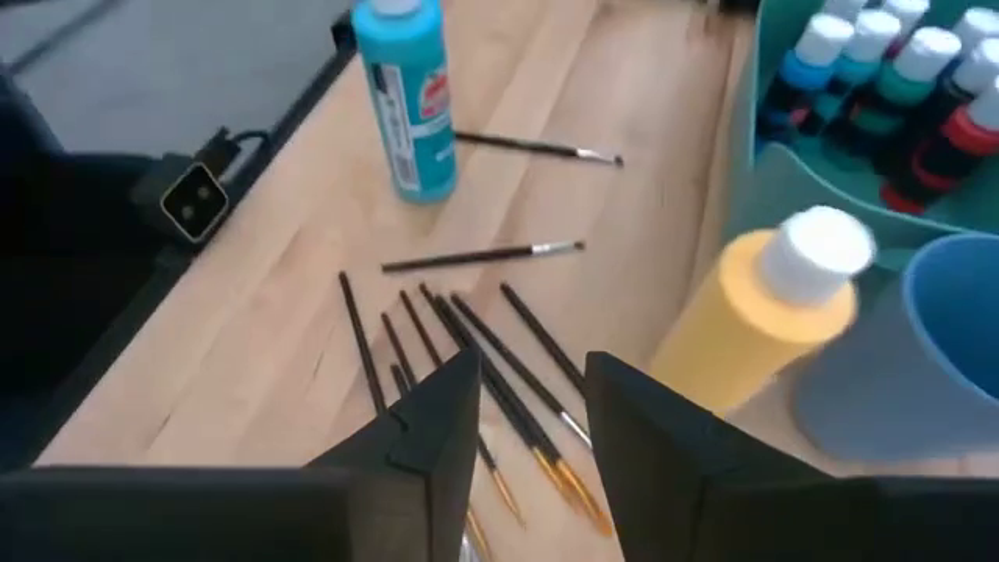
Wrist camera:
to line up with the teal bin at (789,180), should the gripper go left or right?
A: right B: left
A: right
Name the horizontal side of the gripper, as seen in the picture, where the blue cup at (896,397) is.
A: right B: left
A: right
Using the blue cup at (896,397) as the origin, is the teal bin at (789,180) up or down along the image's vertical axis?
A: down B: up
B: up
